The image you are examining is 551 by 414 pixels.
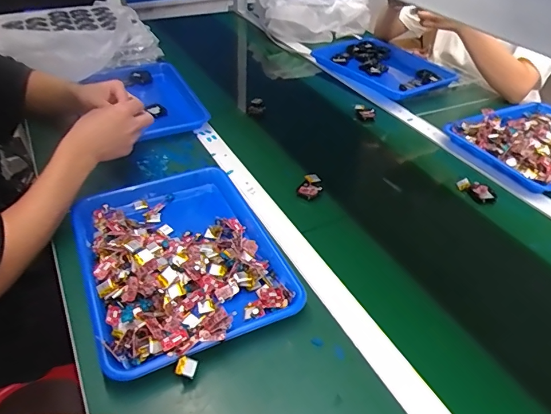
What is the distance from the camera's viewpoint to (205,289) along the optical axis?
54.7 cm

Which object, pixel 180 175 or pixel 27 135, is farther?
pixel 27 135

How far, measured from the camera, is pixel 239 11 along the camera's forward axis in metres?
1.439

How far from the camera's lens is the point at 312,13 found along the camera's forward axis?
1.308 metres

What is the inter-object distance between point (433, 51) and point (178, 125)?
2.652ft

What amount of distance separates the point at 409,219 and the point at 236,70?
31.68 inches

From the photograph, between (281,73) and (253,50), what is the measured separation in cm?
26.8

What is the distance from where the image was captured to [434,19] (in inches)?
38.06

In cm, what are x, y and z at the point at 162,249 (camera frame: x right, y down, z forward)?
(-15.3, 5.8, 58.3)

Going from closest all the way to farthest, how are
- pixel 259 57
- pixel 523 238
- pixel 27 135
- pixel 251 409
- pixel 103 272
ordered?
pixel 251 409 → pixel 103 272 → pixel 523 238 → pixel 27 135 → pixel 259 57

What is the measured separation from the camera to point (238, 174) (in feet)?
2.492

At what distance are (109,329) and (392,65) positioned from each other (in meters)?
0.991

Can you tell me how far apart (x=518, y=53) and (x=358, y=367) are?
88.8cm

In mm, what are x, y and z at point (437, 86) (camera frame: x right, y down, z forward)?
(389, -289, 1028)

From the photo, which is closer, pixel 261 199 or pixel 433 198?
pixel 261 199

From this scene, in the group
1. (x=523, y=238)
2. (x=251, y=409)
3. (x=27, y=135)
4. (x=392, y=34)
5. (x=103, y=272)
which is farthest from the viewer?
(x=392, y=34)

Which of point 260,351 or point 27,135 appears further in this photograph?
point 27,135

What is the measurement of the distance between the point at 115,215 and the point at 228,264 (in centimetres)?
22.0

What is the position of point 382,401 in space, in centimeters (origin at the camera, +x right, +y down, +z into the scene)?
(11.7, 21.1, 46.4)

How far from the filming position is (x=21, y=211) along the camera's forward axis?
1.891 feet

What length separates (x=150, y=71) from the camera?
105.2cm

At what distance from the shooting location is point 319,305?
54.0 cm

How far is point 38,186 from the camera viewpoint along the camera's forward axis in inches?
22.95
